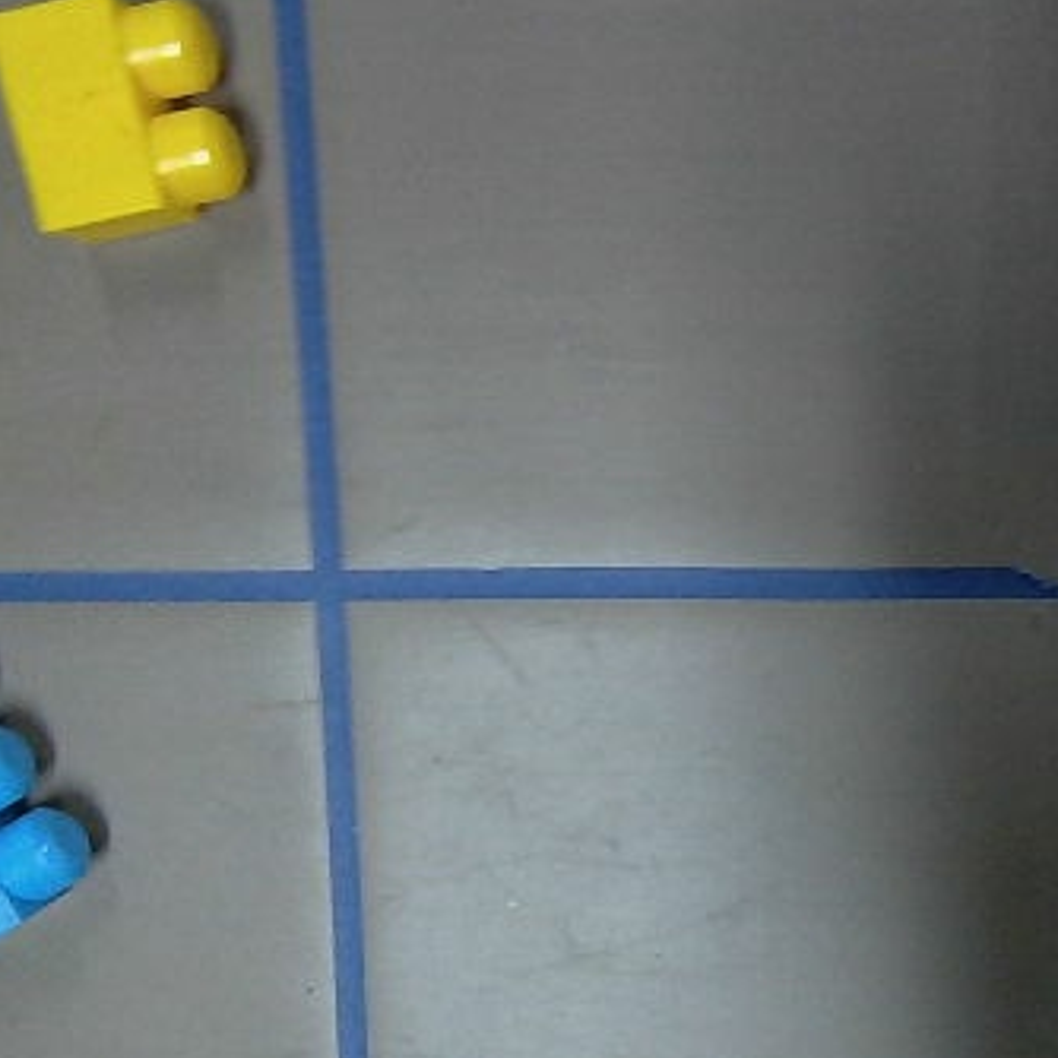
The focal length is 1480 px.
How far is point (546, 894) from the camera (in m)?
0.488
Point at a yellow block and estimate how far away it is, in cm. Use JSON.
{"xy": [118, 163], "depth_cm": 42.9}
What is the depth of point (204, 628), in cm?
47.7
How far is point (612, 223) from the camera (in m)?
0.447
